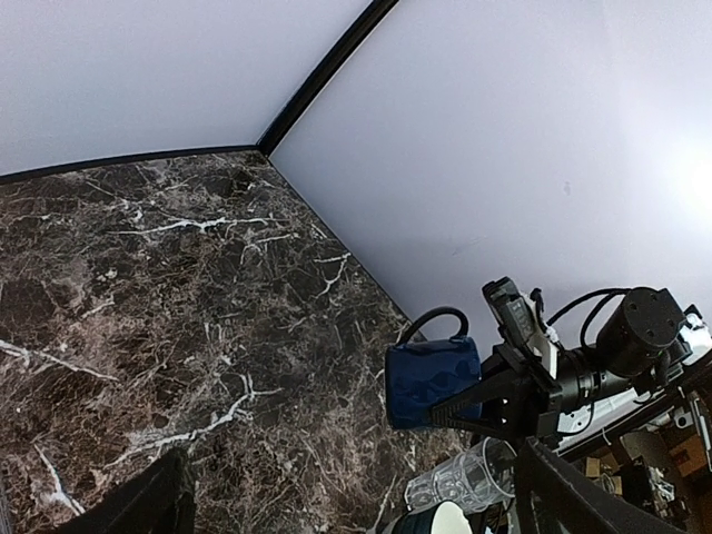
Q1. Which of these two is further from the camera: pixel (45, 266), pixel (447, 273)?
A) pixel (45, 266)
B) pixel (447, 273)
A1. B

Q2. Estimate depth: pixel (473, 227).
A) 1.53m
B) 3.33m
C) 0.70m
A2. C

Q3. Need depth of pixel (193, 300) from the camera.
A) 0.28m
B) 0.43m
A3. B

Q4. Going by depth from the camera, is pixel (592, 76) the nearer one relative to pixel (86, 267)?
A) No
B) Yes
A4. A

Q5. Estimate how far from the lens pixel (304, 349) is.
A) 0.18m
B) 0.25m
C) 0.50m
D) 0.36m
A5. C

